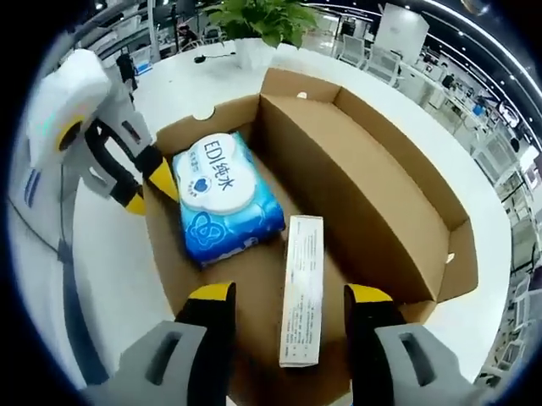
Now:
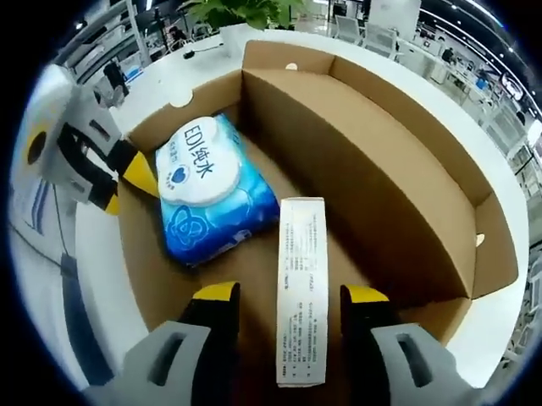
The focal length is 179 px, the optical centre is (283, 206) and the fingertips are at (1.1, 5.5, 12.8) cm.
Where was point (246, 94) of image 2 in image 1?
[261, 117]
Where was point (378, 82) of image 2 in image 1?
[377, 117]
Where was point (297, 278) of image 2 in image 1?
[300, 280]
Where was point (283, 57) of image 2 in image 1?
[296, 86]
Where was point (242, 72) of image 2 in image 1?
[260, 97]
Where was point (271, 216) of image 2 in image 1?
[277, 228]
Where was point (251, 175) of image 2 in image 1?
[265, 193]
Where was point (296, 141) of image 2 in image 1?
[301, 166]
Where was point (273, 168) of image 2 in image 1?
[279, 187]
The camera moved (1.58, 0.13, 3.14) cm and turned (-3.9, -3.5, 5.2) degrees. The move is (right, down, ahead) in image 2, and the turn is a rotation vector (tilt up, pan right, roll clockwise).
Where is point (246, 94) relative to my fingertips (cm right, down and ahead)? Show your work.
Match in image 1: (261, 117)
Lens distortion: too large to triangulate
Depth ~ 18.1 cm
Right of the camera ~ -4.4 cm
Down from the camera ~ -13.5 cm
Offset = (right, down, depth) - fingertips = (-4.4, -13.5, 18.1) - (1.1, 5.5, 12.8) = (-5.5, -19.0, 5.3) cm
Would closing now pinch that exact spot? no
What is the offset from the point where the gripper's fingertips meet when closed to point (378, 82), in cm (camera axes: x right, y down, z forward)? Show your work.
Match in image 1: (377, 117)
Lens distortion: too large to triangulate
Depth ~ 17.3 cm
Right of the camera ~ 12.9 cm
Down from the camera ~ -16.8 cm
Offset = (right, down, depth) - fingertips = (12.9, -16.8, 17.3) - (1.1, 5.5, 12.8) = (11.8, -22.3, 4.5) cm
Would closing now pinch that exact spot? no
